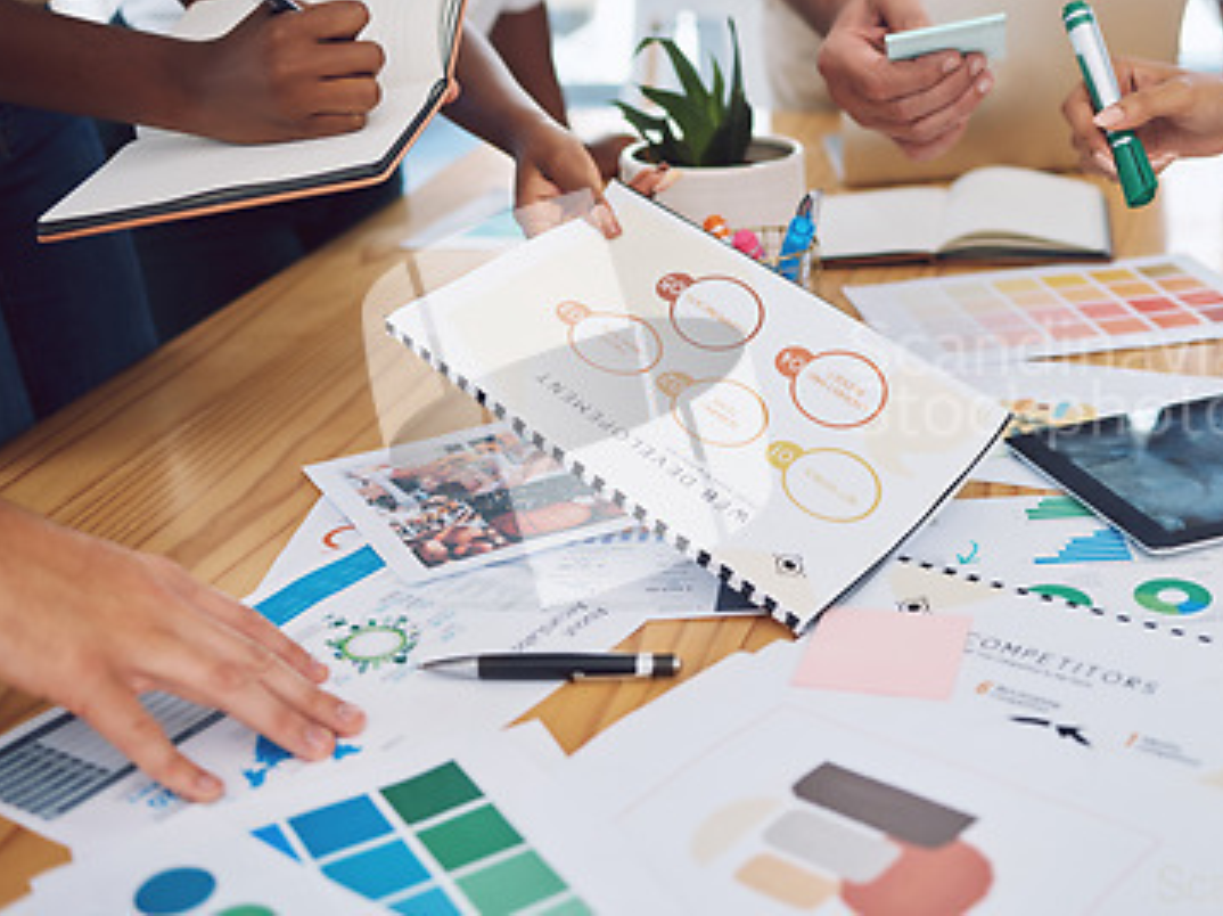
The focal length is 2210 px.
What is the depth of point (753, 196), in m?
1.508
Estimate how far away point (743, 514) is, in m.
1.172
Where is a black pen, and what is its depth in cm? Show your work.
Pixel: (555, 664)
Endpoints: (418, 668), (678, 664)
Size in the image = sqrt((678 - 418)**2 + (668 - 664)**2) = 260 px
Real size ~ 13.0 cm
Depth = focal length * real size / size in the image = 2210 * 13.0 / 260 = 110.5 cm
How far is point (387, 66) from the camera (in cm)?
137.9
